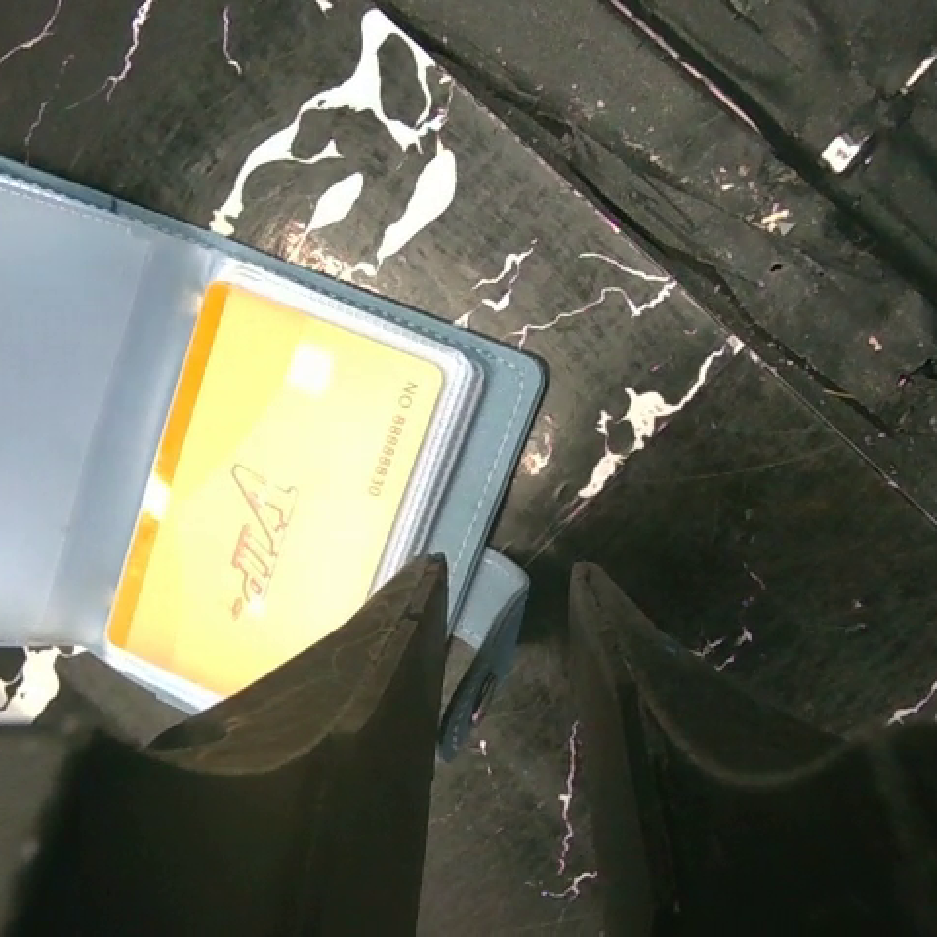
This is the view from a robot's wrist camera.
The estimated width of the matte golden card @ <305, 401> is 5.4 centimetres.
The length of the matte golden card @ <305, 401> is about 8.5 centimetres.
